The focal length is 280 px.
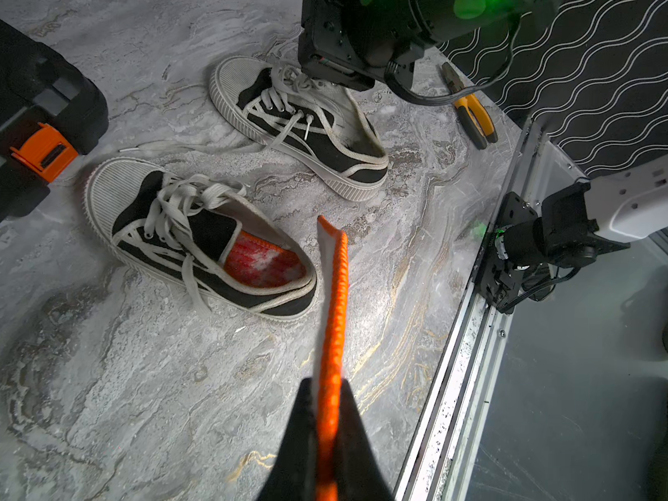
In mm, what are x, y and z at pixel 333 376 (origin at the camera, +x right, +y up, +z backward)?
(0, -33, -81)

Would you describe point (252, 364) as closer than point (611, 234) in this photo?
Yes

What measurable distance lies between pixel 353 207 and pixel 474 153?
27.3 cm

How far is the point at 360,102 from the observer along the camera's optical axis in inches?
16.85

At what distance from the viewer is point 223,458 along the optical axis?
0.276 metres

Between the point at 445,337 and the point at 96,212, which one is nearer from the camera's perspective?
the point at 96,212

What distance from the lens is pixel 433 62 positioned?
0.513m

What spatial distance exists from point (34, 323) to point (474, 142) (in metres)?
0.625

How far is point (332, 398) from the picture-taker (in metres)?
0.078

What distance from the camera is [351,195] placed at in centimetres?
37.8

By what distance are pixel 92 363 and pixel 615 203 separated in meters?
0.557

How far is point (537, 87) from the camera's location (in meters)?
0.538

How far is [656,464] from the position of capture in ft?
1.566

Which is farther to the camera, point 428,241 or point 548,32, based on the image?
point 548,32

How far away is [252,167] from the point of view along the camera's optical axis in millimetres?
344

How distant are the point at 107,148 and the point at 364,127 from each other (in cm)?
30.6

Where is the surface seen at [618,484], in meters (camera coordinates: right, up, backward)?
(0.423, -0.325, -0.444)
